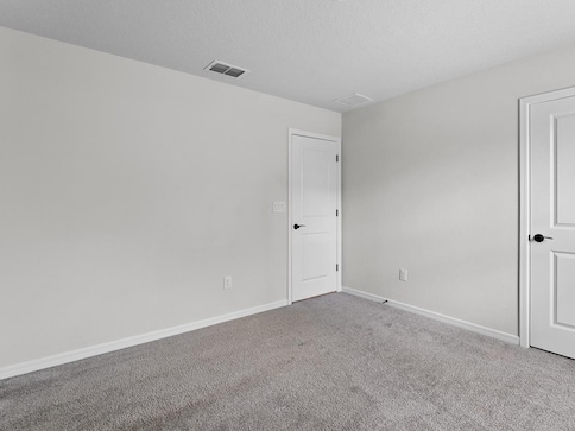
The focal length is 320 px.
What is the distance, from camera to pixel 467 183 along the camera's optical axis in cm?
304

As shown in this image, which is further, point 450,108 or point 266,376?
point 450,108

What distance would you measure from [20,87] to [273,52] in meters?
1.88

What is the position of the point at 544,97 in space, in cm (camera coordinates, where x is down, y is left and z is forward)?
(-97, -212, 248)

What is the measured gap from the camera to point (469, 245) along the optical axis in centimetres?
305

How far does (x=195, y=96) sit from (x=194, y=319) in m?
2.20

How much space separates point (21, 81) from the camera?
242 centimetres

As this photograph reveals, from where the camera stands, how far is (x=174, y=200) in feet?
10.2

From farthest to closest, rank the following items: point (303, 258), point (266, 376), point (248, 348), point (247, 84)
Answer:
1. point (303, 258)
2. point (247, 84)
3. point (248, 348)
4. point (266, 376)

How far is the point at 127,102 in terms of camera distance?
2.85 metres

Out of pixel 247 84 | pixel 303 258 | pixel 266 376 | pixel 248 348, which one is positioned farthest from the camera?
pixel 303 258

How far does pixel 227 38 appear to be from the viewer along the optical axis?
242cm

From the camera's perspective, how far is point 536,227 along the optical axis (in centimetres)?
259

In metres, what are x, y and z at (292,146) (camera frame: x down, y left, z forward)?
(-0.86, -0.08, 3.93)

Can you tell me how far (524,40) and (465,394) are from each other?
2613 mm

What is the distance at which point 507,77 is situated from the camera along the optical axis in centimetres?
270

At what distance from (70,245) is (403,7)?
297 centimetres

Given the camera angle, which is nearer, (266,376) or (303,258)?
(266,376)

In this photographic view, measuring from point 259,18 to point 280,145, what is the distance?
1750mm

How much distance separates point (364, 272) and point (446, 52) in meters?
2.66

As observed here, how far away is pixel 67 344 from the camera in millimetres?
2643

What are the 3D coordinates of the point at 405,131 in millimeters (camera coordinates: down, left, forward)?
(-972, -1367, 3566)

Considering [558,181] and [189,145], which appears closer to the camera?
[558,181]
